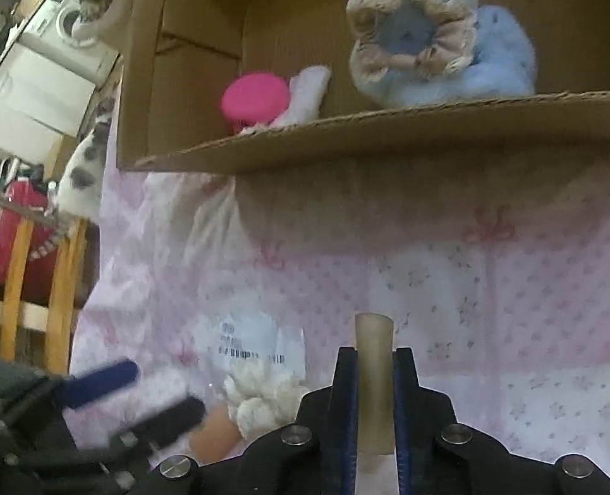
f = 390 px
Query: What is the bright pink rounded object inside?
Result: The cardboard box
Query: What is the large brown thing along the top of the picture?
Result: An open cardboard box
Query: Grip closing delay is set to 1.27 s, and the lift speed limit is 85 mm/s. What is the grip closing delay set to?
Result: 1.27 s
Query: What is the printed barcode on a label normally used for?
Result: It is scanned to identify an item.
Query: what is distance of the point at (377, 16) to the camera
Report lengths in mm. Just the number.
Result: 137
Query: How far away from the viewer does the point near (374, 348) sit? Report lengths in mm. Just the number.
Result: 118
